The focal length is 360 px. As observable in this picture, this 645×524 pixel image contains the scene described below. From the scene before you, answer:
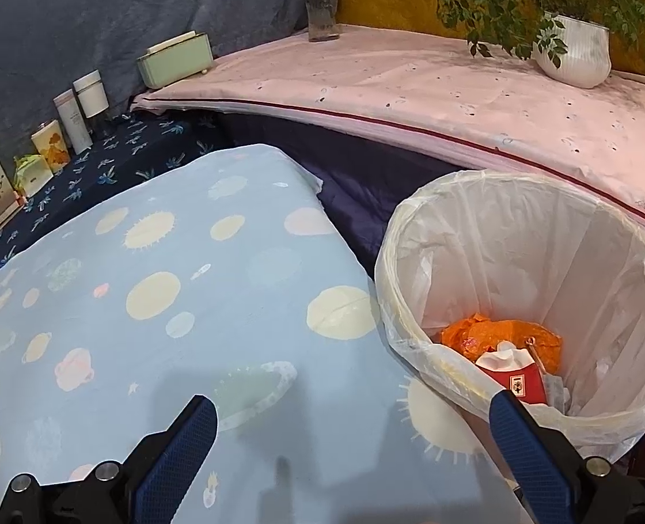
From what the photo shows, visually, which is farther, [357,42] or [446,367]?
[357,42]

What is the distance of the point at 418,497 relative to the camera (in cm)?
13.7

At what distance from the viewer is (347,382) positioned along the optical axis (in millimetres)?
189

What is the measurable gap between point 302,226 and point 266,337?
112mm

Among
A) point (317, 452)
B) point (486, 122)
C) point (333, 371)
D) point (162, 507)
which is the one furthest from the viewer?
point (486, 122)

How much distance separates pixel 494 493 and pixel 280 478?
0.357 ft

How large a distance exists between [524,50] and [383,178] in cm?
38.1

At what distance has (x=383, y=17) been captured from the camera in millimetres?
966

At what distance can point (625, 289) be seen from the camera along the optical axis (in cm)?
22.8

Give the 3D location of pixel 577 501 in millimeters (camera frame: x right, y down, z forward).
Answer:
(54, 50, 47)

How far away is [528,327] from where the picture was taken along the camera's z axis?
35.8 cm

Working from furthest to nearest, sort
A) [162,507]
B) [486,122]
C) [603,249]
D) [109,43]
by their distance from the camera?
1. [109,43]
2. [486,122]
3. [603,249]
4. [162,507]

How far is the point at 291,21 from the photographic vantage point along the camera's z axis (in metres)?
1.066

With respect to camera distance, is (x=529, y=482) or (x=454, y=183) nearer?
(x=529, y=482)

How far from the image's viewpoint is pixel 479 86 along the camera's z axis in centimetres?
45.8

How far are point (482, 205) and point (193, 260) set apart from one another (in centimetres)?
27.2

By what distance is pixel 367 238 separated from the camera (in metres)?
0.770

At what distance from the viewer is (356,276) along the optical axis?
0.252m

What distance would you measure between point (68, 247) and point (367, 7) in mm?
1117

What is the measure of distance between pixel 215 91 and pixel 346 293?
1.795 feet

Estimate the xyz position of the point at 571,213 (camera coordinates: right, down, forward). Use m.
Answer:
(0.238, -0.052, 0.279)

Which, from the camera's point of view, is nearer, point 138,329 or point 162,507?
point 162,507

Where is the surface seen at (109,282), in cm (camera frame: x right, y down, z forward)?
(-20.5, 1.5, 29.7)
